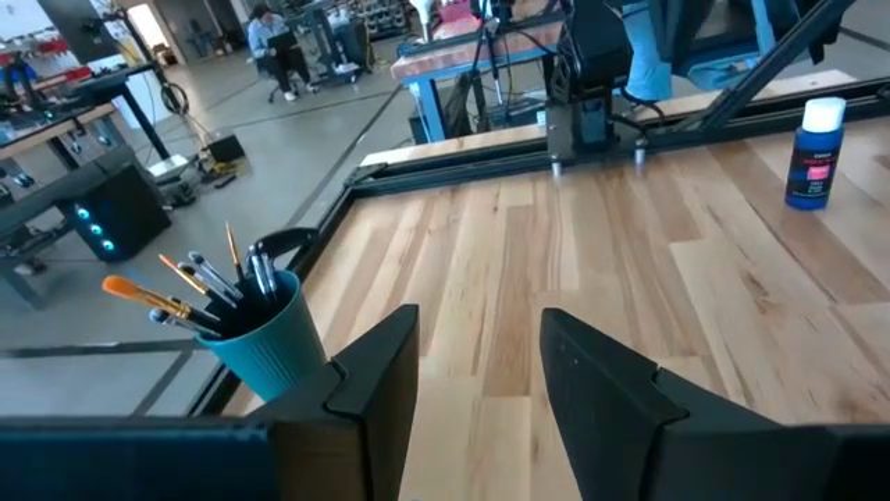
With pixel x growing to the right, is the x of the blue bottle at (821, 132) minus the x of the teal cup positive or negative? Positive.
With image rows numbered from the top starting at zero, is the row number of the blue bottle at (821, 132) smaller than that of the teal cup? Yes.
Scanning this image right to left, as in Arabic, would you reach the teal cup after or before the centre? After.
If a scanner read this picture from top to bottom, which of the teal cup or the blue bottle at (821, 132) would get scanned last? The teal cup.
